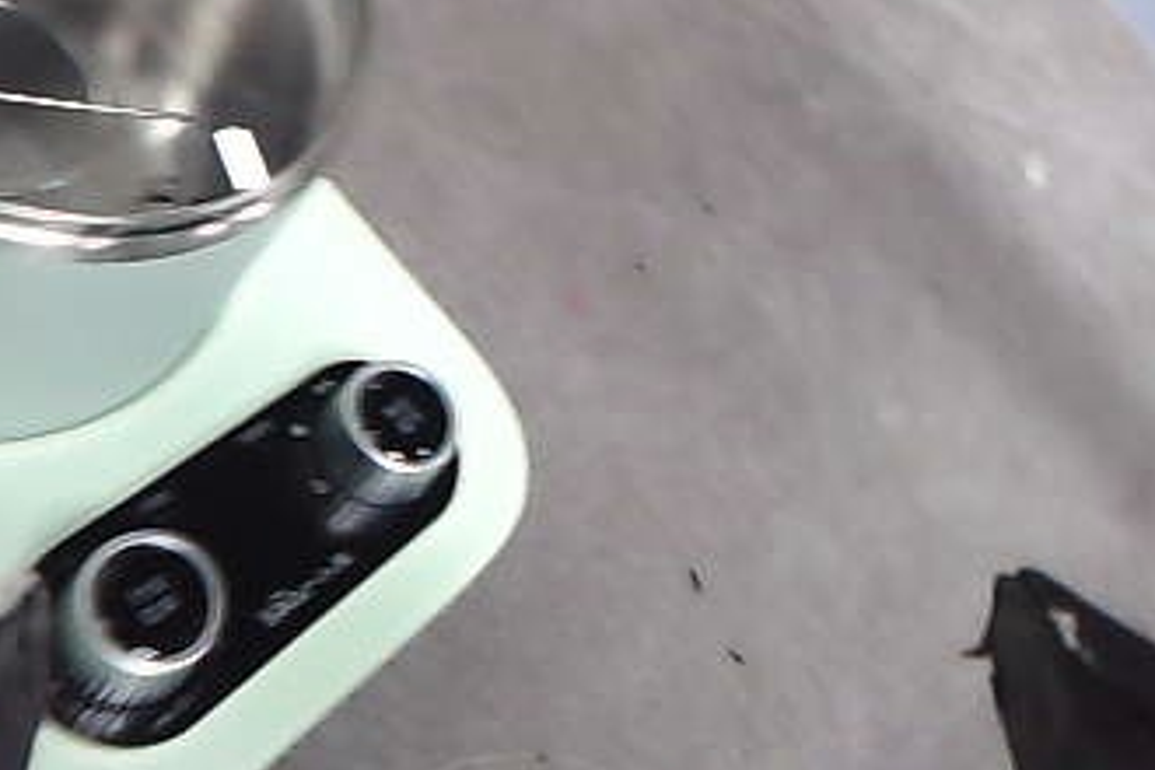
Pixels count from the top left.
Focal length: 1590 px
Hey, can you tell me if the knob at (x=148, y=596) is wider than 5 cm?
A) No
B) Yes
A) No
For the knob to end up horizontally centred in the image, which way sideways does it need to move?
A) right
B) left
A) right
